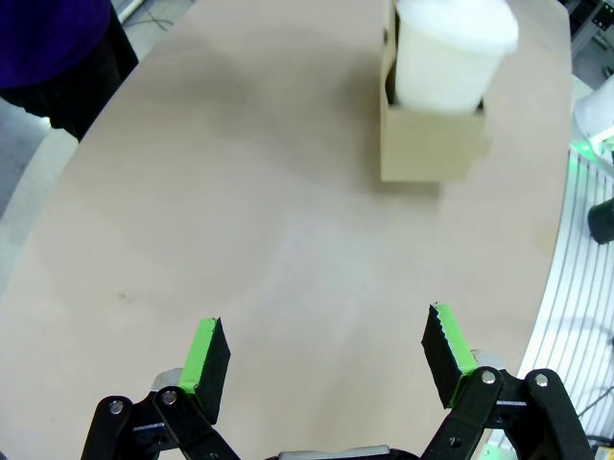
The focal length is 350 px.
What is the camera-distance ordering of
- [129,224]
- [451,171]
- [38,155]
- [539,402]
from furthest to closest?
[38,155] > [129,224] > [451,171] > [539,402]

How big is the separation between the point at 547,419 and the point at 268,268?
11.93 inches

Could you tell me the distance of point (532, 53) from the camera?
0.451 metres

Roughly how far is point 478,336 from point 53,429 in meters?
0.514

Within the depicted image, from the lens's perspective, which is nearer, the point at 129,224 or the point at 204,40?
the point at 129,224

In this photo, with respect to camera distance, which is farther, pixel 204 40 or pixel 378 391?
pixel 204 40

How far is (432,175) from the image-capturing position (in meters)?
0.328

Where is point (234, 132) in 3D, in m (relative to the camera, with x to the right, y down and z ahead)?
(-0.085, -0.120, 0.391)

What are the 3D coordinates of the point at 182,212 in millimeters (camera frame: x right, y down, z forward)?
(-136, -25, 365)

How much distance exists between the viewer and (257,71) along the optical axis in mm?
416

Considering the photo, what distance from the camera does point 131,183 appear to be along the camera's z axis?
373 mm

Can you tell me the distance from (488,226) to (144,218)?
0.395 m

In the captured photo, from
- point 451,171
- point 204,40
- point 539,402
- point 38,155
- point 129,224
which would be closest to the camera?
point 539,402

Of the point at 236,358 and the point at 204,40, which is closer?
the point at 236,358

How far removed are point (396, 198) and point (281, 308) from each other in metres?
0.171

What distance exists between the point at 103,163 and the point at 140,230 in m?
0.112

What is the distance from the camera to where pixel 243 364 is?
1.072 ft

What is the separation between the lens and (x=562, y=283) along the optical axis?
506 millimetres

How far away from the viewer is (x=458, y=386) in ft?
0.312

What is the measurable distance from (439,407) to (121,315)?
355mm

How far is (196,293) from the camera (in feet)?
1.126

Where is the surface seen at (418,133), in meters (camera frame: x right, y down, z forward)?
(0.096, -0.087, 0.279)

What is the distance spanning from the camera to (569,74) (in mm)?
447
